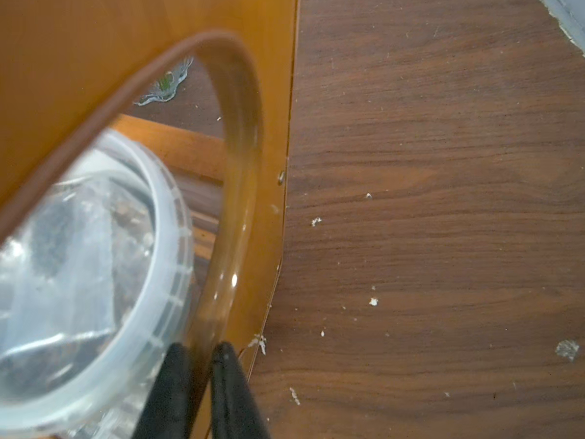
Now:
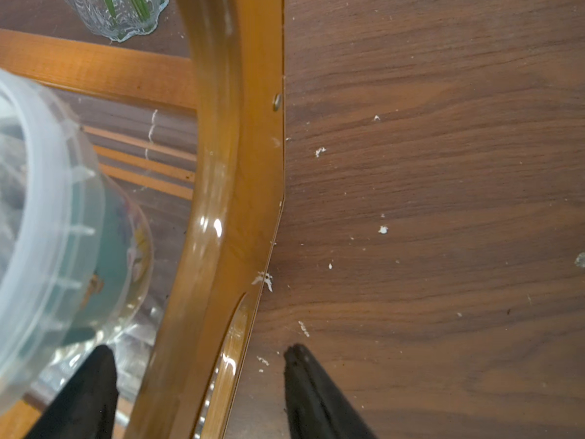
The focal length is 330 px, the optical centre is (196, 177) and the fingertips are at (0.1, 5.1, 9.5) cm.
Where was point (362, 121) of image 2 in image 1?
[355, 197]
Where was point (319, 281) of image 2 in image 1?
[312, 348]
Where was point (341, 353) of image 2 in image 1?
[331, 426]
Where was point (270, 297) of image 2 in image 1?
[263, 361]
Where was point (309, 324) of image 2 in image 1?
[300, 392]
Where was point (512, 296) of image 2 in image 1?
[497, 379]
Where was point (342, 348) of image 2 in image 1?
[332, 419]
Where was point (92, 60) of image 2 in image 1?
[139, 131]
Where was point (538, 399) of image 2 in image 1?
out of view
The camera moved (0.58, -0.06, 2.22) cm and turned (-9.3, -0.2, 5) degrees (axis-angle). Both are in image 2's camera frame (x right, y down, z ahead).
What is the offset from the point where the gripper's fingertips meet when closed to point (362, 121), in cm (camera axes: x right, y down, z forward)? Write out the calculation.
Same point in image 1: (355, 197)
Lens distortion: small
With the camera's turn undone = (355, 197) rotated by (9.3, 0.2, -5) degrees = (356, 129)
Parallax in y = 129 − 121 = 8 px, too small to triangulate
Estimated depth ≈ 26.7 cm
Right of the camera ≈ 13.4 cm
Down from the camera ≈ -4.3 cm
From the fingertips = (right, down, depth) − fingertips = (13.4, -4.3, 26.7) − (0.1, 5.1, 9.5) = (13.3, -9.4, 17.2) cm
If I closed now, would that point be between the fingertips? no
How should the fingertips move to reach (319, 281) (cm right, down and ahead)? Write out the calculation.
Same point in image 1: (312, 348)
Lens distortion: small
With the camera's turn undone = (312, 348) rotated by (9.3, 0.2, -5) degrees = (317, 275)
Parallax in y = 275 − 281 = -6 px, too small to triangulate
Estimated depth ≈ 23.8 cm
Right of the camera ≈ 8.9 cm
Down from the camera ≈ 7.0 cm
From the fingertips = (right, down, depth) − fingertips = (8.9, 7.0, 23.8) − (0.1, 5.1, 9.5) = (8.8, 1.9, 14.3) cm
If I closed now, would that point be between the fingertips? no
